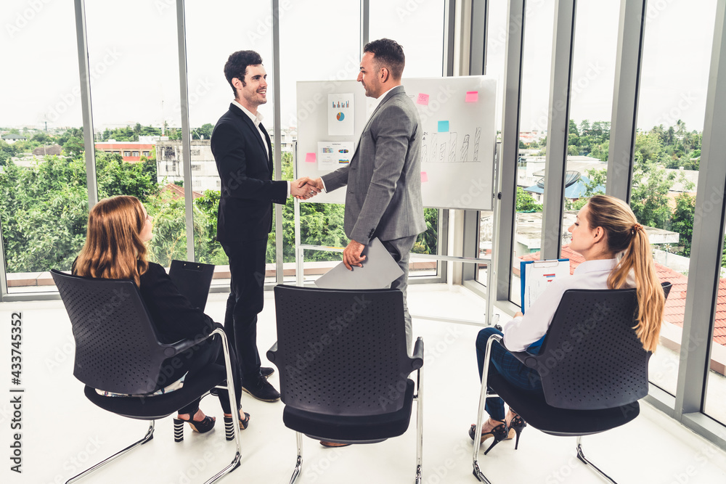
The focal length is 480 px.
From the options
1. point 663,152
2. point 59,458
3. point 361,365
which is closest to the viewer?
point 361,365

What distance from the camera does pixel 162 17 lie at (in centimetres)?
419

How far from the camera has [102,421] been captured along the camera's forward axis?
245cm

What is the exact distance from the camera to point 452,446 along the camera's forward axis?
225 centimetres

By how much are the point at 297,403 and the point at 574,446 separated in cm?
145

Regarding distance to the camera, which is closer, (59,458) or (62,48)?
(59,458)

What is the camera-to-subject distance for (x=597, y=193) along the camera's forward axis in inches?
121

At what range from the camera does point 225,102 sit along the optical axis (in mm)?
4371

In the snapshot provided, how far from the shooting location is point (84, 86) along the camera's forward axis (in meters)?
4.15

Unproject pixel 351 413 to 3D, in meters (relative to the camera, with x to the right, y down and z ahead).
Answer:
(-0.04, 0.56, 1.57)

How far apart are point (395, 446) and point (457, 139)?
2.30 m

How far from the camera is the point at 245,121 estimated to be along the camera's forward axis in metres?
2.51

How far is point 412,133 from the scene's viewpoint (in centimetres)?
227

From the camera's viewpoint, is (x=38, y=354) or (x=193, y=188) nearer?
(x=38, y=354)

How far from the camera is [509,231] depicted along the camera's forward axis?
160 inches

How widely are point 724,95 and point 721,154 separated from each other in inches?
10.2

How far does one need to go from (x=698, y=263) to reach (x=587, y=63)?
4.92 ft

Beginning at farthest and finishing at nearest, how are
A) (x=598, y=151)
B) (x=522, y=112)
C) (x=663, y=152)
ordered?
1. (x=522, y=112)
2. (x=598, y=151)
3. (x=663, y=152)

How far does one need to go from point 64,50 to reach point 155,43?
74 centimetres

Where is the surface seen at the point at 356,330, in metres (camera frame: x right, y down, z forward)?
(-0.02, 0.27, 1.48)

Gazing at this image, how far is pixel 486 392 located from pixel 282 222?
300 cm

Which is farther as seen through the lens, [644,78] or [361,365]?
[644,78]

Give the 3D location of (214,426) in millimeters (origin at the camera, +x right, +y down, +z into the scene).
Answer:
(-736, 914, 2396)
